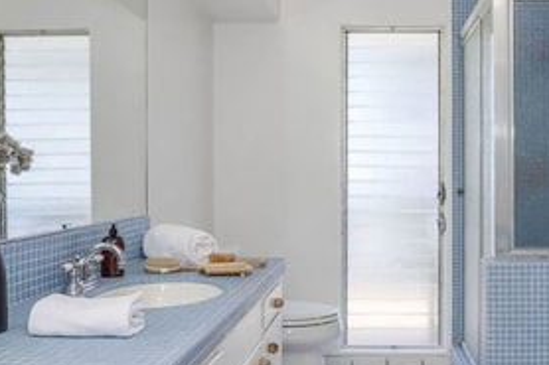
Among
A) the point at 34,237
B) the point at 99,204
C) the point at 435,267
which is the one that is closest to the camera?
the point at 34,237

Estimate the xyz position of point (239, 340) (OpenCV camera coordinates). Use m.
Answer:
(-0.09, 0.47, 1.76)

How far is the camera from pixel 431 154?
343 cm

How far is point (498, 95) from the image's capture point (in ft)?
7.59

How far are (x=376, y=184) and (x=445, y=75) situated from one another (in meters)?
0.76

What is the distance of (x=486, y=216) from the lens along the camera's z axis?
2514 mm

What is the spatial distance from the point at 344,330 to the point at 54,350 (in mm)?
2464

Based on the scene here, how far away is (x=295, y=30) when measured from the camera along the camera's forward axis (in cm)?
352

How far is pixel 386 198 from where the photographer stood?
349 centimetres

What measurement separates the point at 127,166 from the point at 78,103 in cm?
42

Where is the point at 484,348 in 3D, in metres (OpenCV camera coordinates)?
(0.88, 0.69, 2.32)

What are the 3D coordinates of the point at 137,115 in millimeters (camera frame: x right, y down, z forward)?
(-549, -275, 2584)

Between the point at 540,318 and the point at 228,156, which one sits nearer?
the point at 540,318

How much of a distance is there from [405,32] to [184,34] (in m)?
1.27

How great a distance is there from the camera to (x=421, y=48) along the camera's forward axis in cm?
345

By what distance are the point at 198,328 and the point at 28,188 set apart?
768mm

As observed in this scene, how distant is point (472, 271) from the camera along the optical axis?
2.92m

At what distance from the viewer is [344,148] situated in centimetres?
350

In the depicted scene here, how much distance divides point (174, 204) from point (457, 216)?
5.17 ft

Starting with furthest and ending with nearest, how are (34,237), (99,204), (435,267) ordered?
(435,267), (99,204), (34,237)

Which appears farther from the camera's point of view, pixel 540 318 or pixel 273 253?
pixel 273 253

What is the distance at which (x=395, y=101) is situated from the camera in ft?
11.4
